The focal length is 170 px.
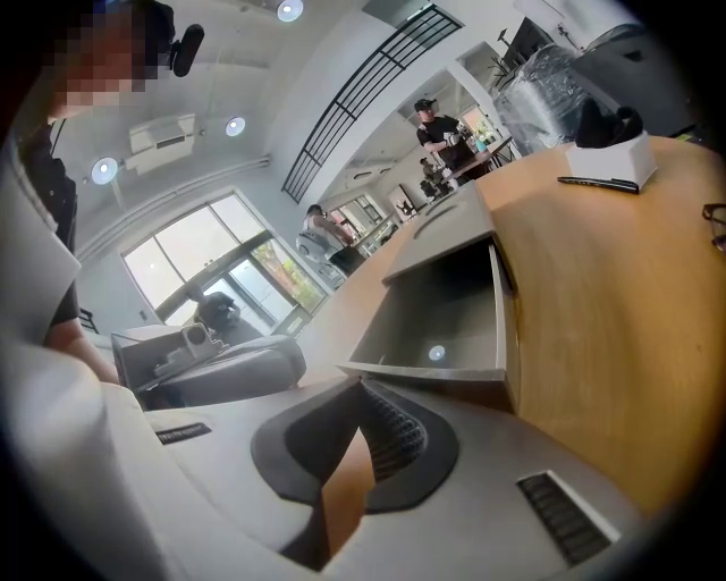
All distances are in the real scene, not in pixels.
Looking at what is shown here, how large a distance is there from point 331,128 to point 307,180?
1776 mm

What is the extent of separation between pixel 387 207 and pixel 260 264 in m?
6.645

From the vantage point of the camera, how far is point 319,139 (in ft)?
12.310

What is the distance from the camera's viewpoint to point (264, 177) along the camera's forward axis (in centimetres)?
488.9

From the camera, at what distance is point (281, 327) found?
136.5 centimetres

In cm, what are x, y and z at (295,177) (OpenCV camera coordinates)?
(-222.3, -357.6, 482.9)

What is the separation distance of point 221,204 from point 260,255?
7.062ft

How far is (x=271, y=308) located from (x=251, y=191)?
382.4cm

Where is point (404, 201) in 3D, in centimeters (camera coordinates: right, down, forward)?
(196.5, -409.4, 758.7)

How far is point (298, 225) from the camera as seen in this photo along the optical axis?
212.20 inches

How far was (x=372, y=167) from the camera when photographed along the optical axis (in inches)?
224.87

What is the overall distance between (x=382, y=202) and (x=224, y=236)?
714.1cm

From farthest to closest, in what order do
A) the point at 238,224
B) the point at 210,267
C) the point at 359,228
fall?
the point at 359,228, the point at 238,224, the point at 210,267

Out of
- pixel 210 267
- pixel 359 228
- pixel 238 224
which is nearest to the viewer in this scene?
pixel 210 267

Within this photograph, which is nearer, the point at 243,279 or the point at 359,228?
the point at 243,279

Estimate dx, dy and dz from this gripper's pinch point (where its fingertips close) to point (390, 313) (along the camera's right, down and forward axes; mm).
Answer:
(38, -22, 85)

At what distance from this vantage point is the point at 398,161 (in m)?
6.677

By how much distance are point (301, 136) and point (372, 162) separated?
2.616 metres

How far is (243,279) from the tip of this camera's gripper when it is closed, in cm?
513.8

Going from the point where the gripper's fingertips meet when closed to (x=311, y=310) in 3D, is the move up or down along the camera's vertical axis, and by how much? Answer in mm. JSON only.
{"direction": "down", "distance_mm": 691}

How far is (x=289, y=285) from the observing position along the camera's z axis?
16.258ft

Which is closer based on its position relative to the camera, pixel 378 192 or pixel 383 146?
pixel 383 146

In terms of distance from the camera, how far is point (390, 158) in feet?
20.141

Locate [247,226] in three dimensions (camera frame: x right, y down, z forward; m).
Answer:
(-3.569, -1.864, 4.535)

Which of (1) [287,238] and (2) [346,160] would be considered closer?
(2) [346,160]

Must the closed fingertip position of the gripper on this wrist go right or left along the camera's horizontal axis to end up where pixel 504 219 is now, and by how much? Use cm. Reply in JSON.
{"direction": "right", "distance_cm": 24.6}

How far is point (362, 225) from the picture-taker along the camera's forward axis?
792.6cm
